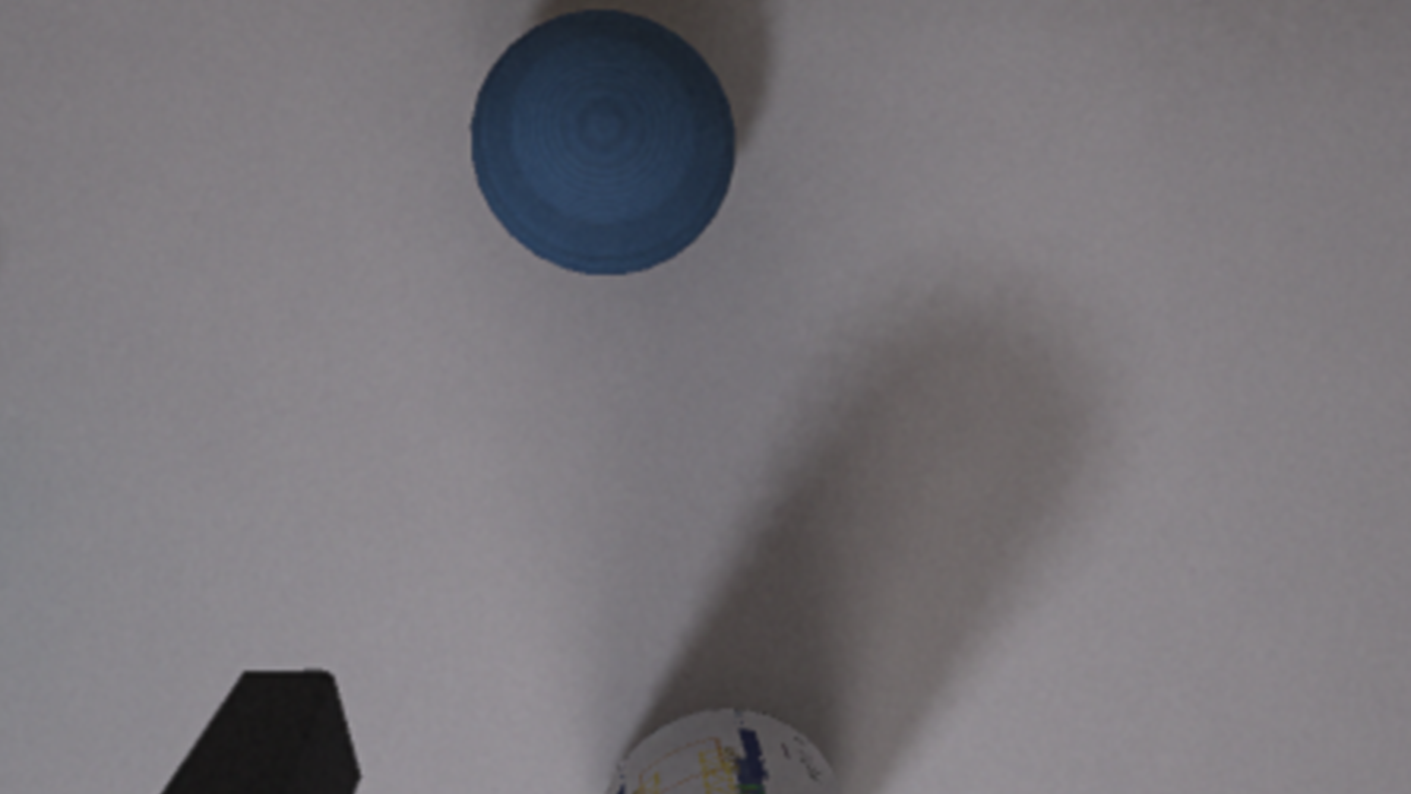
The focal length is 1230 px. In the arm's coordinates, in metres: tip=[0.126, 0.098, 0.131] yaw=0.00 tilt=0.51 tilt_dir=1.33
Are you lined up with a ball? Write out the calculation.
Ball: at (602, 143)
Where the gripper would land: (741, 488)
Offset right in the image ≈ -0.028 m
Offset up in the image ≈ 0.067 m
Image right, in the arm's axes = (cos(yaw), sin(yaw)) = (cos(0.00), sin(0.00)) = (1.000, 0.000)
Image up, in the arm's axes = (-sin(yaw), cos(yaw)) = (0.000, 1.000)
Move = offset right × image right + offset up × image up = -0.028 × (1.000, 0.000) + 0.067 × (0.000, 1.000) = (-0.028, 0.067) m
Goal = tip + move = (0.126, 0.098) + (-0.028, 0.067) = (0.098, 0.165) m
Length of the move = √((-0.028)² + 0.067²) = 0.073 m
Lined up (within 0.02 m)? 0.073 ≥ 0.02, so no
